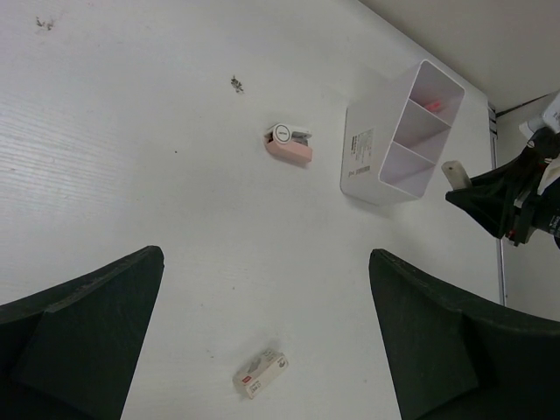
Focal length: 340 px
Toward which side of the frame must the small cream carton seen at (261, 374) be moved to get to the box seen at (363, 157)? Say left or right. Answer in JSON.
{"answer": "right"}

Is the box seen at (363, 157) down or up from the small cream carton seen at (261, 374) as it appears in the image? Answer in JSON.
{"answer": "up"}

